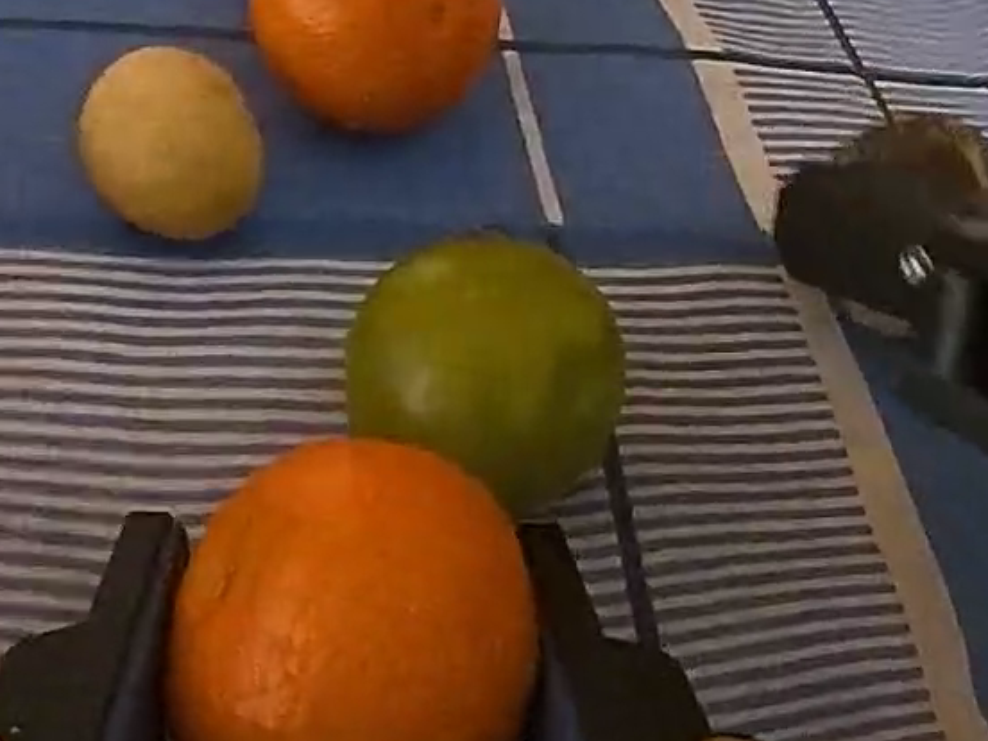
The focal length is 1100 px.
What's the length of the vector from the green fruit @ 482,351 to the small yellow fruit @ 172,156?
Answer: 5.4 centimetres
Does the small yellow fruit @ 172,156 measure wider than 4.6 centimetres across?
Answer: no
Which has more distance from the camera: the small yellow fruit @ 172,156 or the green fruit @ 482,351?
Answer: the small yellow fruit
